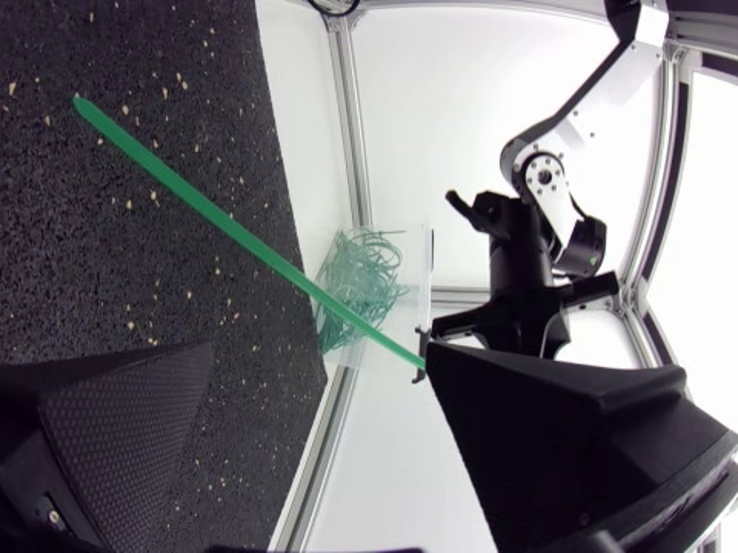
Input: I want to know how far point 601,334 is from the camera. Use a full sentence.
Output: The camera sees point 601,334 at a depth of 78.0 cm.
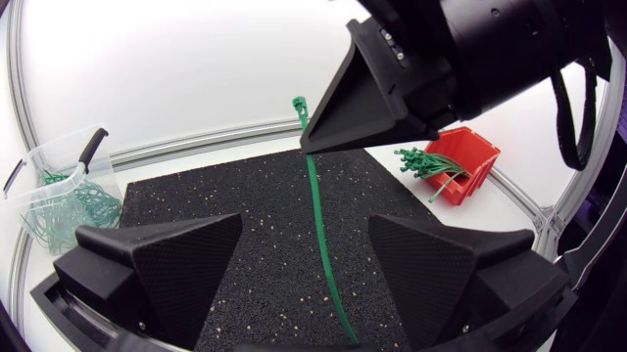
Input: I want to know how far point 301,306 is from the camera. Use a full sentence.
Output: The camera sees point 301,306 at a depth of 24.8 cm.
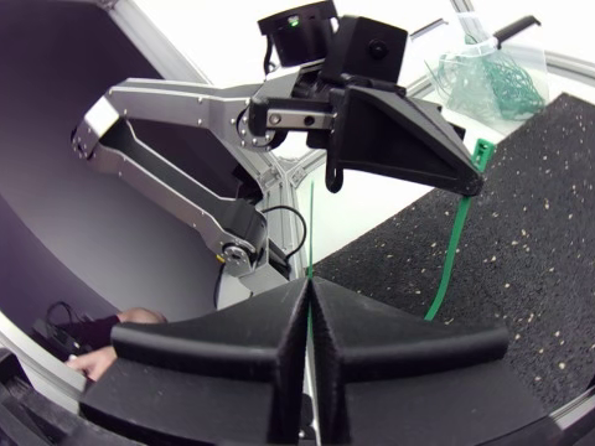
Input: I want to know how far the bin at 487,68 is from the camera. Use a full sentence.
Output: The camera sees the bin at 487,68 at a depth of 28.8 cm.
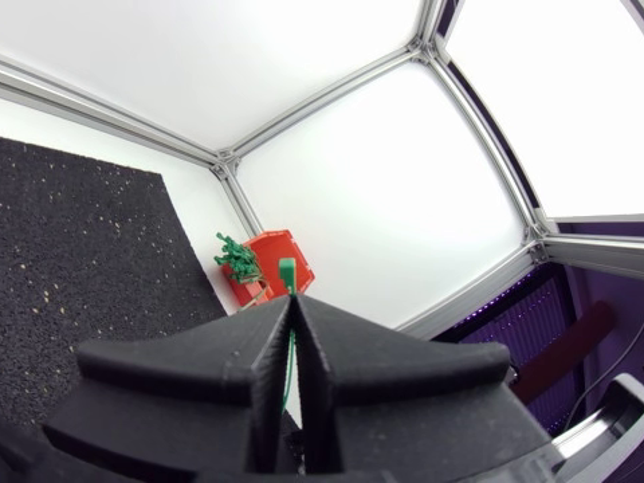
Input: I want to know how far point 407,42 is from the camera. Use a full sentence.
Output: The camera sees point 407,42 at a depth of 77.5 cm.
